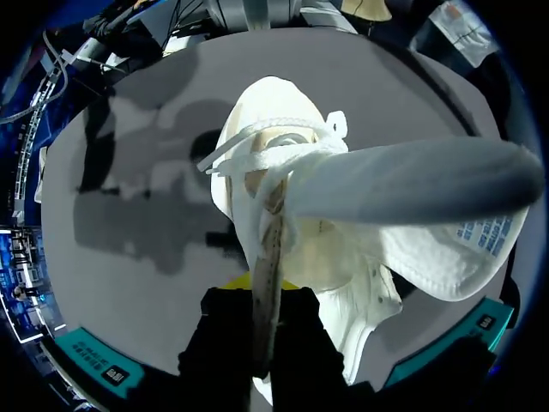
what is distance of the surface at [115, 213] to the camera The surface at [115, 213] sits about 203 millimeters away.
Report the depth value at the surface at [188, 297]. Approximately 190 millimeters.
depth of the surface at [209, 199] The depth is 194 millimeters.
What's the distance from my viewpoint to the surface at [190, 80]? Approximately 205 millimeters.
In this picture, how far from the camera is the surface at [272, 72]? 197 millimeters.
